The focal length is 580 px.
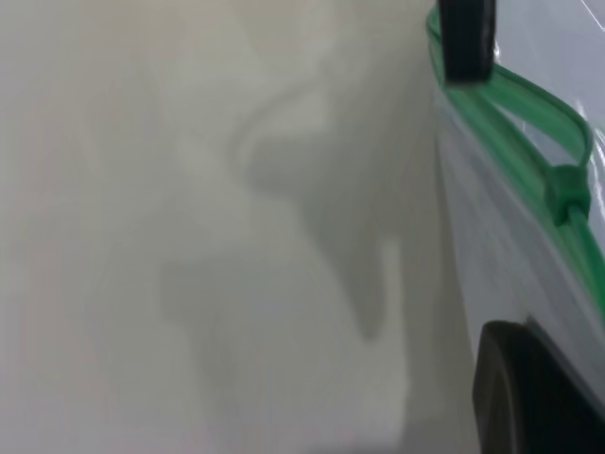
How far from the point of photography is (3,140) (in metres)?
0.318

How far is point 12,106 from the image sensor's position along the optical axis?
326 mm

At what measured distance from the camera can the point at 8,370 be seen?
270 millimetres

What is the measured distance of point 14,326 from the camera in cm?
27.9

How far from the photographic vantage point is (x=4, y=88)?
330mm

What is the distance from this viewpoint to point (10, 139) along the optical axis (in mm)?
318

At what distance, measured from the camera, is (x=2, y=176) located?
31.0cm

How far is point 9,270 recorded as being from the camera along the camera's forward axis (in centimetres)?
29.2

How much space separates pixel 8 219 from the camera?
0.302 meters
